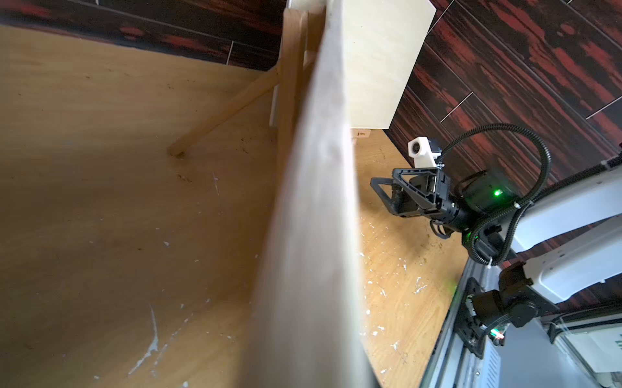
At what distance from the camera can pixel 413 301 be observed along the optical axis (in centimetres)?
43.0

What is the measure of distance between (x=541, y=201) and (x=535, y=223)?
1.34 inches

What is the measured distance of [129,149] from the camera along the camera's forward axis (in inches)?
11.56

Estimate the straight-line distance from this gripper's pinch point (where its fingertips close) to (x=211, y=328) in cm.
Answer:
20.4

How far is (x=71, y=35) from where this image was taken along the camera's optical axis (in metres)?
0.34

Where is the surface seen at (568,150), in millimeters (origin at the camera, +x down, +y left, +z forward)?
(-109, -626, 544)

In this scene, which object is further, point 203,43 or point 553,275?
point 203,43

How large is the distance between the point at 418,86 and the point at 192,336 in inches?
33.08

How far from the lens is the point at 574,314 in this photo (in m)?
0.61

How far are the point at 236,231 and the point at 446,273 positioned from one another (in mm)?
510

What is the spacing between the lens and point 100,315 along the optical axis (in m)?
0.20

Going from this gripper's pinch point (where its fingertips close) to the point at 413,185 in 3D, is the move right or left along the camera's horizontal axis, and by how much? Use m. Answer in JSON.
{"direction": "right", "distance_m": 0.171}

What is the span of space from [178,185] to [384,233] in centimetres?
40.4

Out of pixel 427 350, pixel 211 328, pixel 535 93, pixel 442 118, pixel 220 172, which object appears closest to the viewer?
pixel 211 328

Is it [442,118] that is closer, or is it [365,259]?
[365,259]

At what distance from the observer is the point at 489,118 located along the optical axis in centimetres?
62.9

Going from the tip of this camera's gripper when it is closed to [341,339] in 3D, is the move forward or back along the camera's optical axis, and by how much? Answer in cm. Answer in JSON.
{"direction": "back", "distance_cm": 3.0}

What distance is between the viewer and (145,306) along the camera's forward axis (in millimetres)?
220

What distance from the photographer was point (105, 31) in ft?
1.19

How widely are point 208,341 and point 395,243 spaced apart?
1.299 ft

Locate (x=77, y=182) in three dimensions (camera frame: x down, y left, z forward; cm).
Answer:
(-1.5, 27.1, 24.4)

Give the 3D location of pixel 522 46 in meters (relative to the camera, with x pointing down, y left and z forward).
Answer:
(-0.359, -0.516, 0.550)

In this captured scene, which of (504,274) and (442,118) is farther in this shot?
(442,118)

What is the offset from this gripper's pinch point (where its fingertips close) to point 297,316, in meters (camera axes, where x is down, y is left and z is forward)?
(-0.019, 0.006, -0.034)

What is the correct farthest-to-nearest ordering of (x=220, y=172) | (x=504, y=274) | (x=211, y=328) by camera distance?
(x=504, y=274)
(x=220, y=172)
(x=211, y=328)

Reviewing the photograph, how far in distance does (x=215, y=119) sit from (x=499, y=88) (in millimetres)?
732

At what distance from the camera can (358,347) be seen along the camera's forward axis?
0.07 meters
